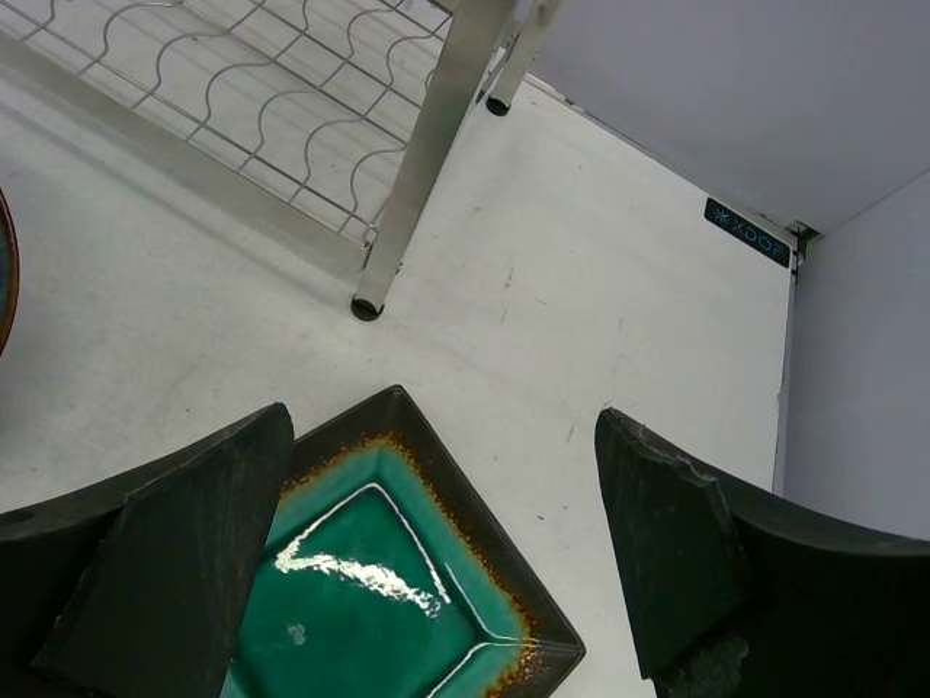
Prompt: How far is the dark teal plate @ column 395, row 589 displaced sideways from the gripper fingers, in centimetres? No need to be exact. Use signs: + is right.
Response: -4

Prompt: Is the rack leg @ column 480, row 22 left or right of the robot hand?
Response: right

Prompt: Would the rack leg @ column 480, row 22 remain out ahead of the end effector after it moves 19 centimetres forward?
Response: No

